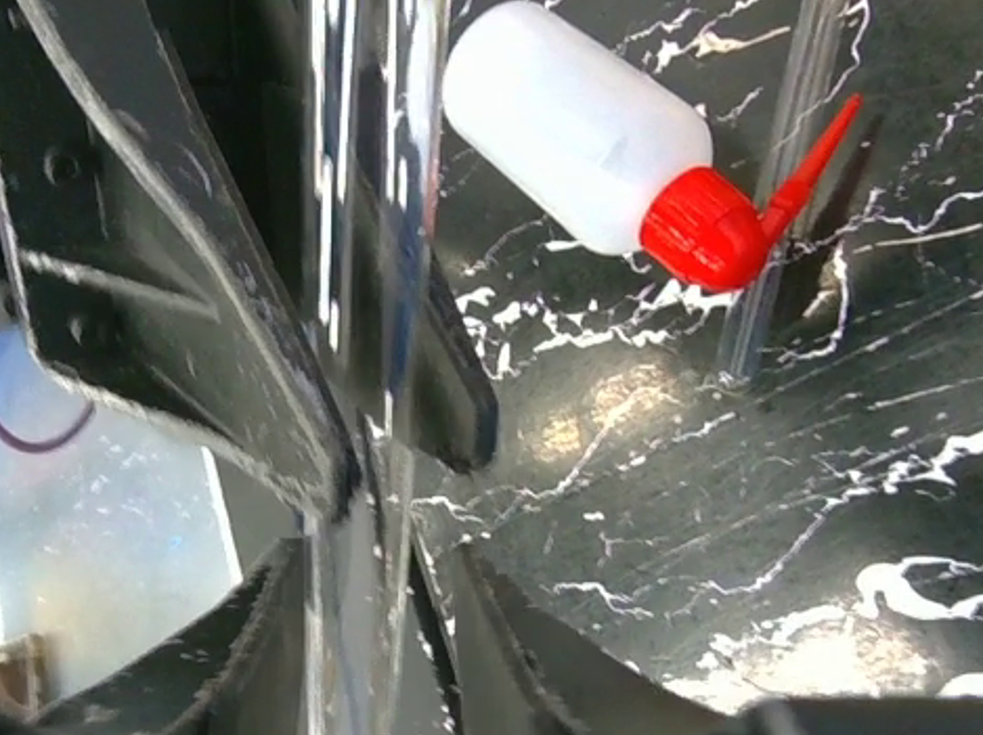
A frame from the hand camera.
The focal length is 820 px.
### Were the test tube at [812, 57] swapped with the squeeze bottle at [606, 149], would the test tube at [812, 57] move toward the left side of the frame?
yes

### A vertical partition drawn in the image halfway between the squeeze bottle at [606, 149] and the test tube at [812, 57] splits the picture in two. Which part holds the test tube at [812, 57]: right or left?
right

